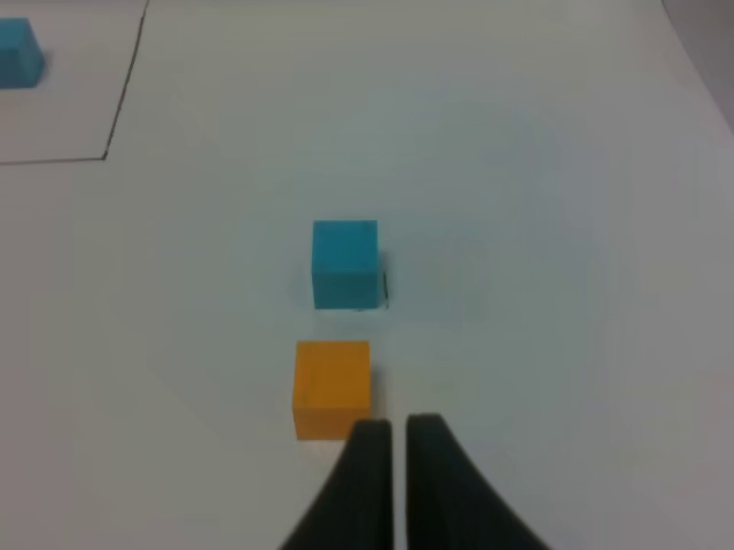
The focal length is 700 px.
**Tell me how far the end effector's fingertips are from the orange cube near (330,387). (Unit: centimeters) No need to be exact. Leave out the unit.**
25

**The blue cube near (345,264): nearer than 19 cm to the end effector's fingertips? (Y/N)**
N

